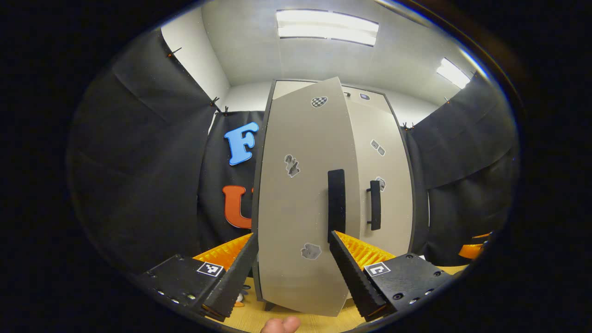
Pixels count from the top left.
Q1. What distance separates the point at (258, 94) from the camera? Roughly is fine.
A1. The point at (258, 94) sits 1629 mm from the camera.

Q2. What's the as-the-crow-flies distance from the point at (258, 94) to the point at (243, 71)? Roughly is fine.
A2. Going straight from the point at (258, 94) to the point at (243, 71) covers 490 mm.

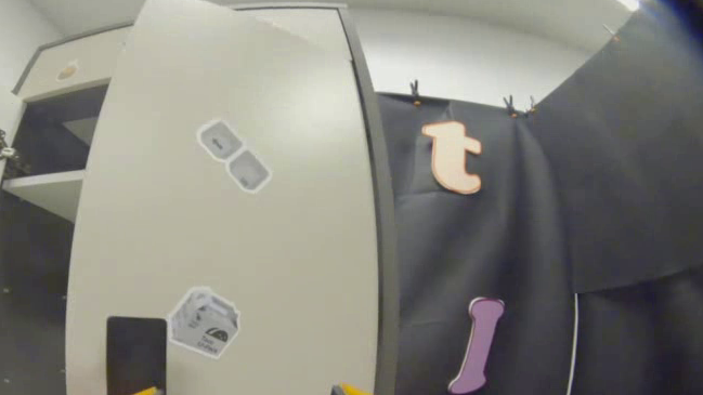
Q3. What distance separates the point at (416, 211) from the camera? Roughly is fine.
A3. The point at (416, 211) sits 925 mm from the camera.

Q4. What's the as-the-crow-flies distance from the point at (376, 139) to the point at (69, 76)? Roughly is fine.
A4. Going straight from the point at (376, 139) to the point at (69, 76) covers 445 mm.

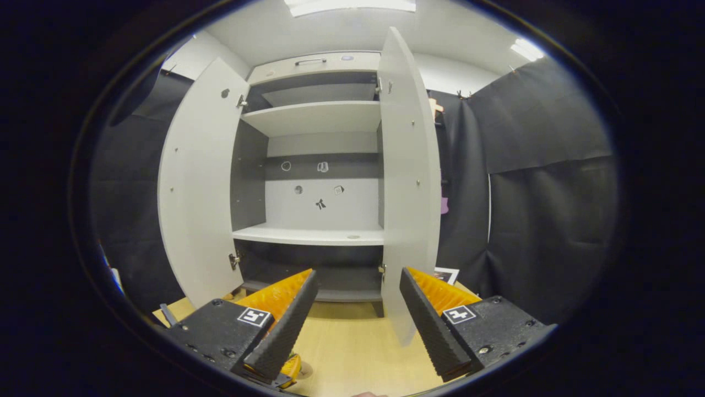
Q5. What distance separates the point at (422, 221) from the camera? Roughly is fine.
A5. The point at (422, 221) sits 216 mm from the camera.

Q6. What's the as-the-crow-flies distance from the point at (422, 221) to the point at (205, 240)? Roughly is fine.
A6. Going straight from the point at (422, 221) to the point at (205, 240) covers 526 mm.

